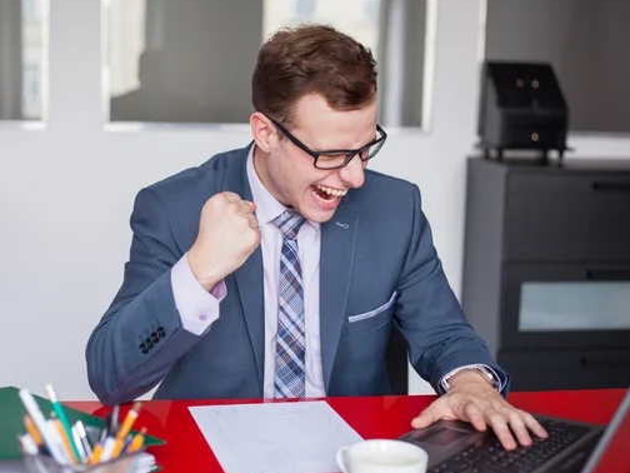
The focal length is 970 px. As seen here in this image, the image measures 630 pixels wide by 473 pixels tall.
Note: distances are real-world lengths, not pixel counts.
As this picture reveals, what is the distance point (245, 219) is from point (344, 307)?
1.19 ft

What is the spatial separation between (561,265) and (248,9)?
4.94 feet

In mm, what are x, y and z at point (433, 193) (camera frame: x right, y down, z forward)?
(467, -170, 3842)

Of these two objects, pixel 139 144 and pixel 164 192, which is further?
pixel 139 144

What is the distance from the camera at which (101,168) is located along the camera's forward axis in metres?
3.56

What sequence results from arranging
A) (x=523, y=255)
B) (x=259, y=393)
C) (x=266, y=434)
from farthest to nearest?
(x=523, y=255), (x=259, y=393), (x=266, y=434)

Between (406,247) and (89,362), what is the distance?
2.33ft

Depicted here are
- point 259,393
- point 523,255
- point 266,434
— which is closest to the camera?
point 266,434

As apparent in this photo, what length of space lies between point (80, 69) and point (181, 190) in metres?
1.68

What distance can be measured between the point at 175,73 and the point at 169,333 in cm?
214

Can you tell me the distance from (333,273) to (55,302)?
6.26ft

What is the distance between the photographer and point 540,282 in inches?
140

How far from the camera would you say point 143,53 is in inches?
141

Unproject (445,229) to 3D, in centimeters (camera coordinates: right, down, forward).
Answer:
(52, -3, 387)

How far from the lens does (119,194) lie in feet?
11.8

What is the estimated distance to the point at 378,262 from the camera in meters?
2.03

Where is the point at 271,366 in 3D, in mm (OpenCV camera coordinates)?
(-87, 262, 1961)

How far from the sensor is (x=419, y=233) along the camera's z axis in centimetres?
209

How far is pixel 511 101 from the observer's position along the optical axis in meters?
3.65

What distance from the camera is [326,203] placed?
6.35 ft

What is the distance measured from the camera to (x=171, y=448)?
1.43m

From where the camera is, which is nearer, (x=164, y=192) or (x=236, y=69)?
(x=164, y=192)
